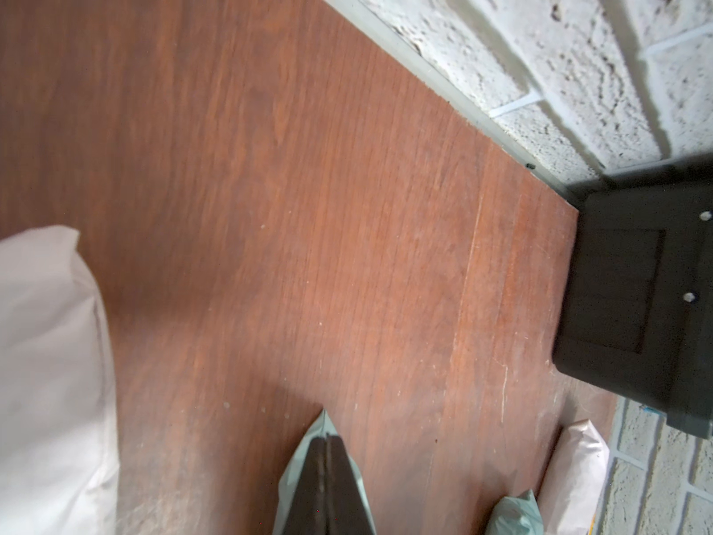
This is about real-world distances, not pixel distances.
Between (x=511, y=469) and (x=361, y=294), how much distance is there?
0.936 ft

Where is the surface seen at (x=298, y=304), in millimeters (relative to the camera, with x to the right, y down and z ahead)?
(-27, 16, 136)

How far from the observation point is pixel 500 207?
0.24 meters

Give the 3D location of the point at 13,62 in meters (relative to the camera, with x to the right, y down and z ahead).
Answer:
(-0.091, -0.051, 0.072)

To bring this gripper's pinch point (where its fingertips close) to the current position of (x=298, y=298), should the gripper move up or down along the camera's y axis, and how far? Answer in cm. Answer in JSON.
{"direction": "up", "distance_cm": 3.9}

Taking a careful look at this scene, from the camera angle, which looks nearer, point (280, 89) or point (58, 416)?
point (58, 416)

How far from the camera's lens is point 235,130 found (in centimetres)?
11.1

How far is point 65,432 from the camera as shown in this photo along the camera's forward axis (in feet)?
0.24

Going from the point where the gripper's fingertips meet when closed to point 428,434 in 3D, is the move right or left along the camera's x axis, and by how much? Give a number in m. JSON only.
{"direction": "right", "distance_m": 0.058}

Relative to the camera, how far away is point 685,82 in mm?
197

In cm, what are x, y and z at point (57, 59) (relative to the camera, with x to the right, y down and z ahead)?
(-8.4, -5.5, 7.8)

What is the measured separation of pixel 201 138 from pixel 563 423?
1.628 ft

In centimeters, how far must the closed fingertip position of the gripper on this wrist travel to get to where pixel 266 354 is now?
4.9

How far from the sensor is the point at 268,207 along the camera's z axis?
122mm

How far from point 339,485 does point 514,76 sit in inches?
9.20

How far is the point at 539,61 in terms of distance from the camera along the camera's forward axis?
0.19m

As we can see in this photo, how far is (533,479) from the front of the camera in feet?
1.19

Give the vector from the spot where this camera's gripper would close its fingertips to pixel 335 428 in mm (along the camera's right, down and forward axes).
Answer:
(-3, 28, 64)

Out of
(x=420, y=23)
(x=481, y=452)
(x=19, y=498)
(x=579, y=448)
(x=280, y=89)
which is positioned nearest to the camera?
(x=19, y=498)

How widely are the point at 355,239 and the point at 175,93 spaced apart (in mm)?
93

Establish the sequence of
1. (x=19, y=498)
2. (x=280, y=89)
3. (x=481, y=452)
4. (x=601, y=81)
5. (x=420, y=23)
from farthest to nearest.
1. (x=481, y=452)
2. (x=601, y=81)
3. (x=420, y=23)
4. (x=280, y=89)
5. (x=19, y=498)

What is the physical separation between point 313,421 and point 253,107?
136 millimetres

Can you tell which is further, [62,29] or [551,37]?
[551,37]

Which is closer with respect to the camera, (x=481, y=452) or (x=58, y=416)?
(x=58, y=416)

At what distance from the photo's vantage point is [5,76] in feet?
0.23

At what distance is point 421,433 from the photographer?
20.9cm

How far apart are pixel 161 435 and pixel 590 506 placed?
1.542ft
